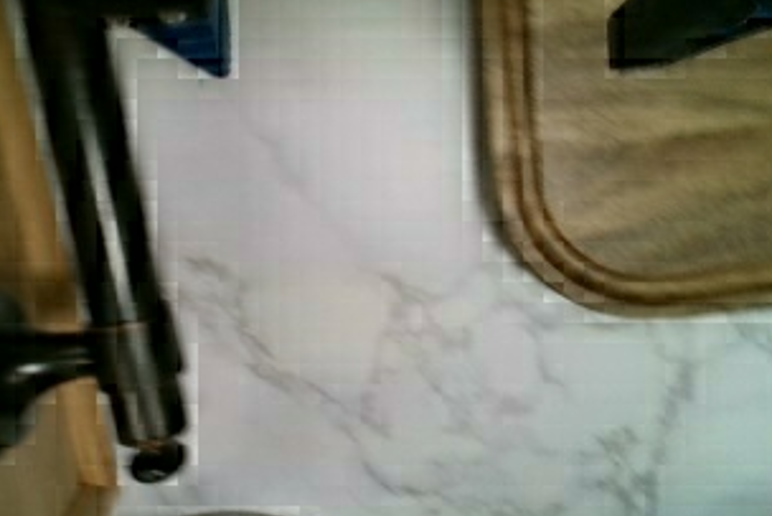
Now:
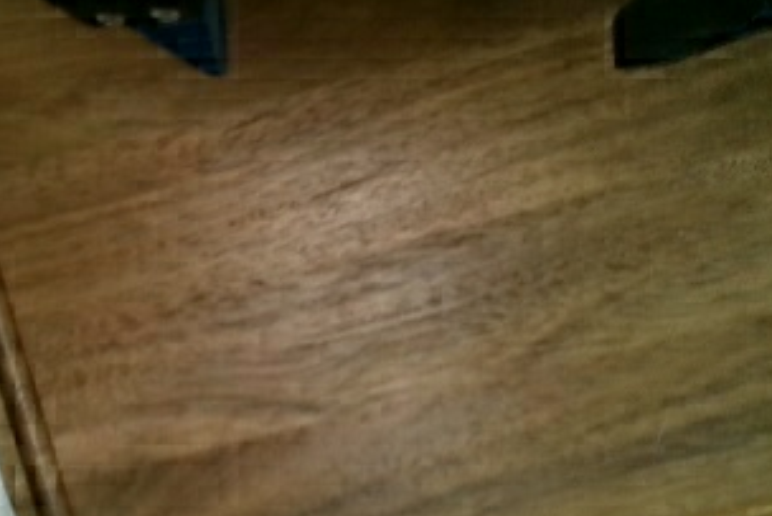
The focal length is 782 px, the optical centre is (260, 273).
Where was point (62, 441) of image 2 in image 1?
[539, 119]
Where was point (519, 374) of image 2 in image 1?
out of view
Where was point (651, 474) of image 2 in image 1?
out of view
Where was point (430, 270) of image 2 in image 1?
out of view
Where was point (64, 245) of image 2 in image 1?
out of view
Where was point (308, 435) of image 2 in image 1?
[749, 133]
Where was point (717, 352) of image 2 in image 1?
out of view
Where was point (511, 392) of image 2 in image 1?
out of view
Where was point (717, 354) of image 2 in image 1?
out of view
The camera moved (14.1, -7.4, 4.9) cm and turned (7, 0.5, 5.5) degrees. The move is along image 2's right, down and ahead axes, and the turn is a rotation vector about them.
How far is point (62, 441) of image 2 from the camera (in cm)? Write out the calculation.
Match in image 1: (539, 119)
Lens distortion: small
With the camera's turn undone = (539, 119) rotated by (-7, -0.5, -5.5) degrees = (515, 192)
Disparity in x = 515 - 62 = 453 px
Pixels from centre = 515 - 260 = 255 px
Depth = (focal length * move right - pixels from centre * move ahead) / disparity = (782 * 14.1 - 255 * 4.9) / 453 = (11026.2 - 1249.5) / 453 = 9776.7 / 453 = 21.6 cm
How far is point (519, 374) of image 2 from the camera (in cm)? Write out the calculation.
Match in image 1: out of view, so can't triangulate
Depth by eye ≈ 21.1 cm
